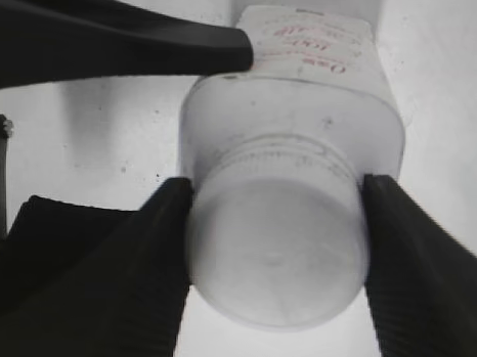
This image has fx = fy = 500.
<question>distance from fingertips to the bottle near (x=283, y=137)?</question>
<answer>2.4 cm from the fingertips.</answer>
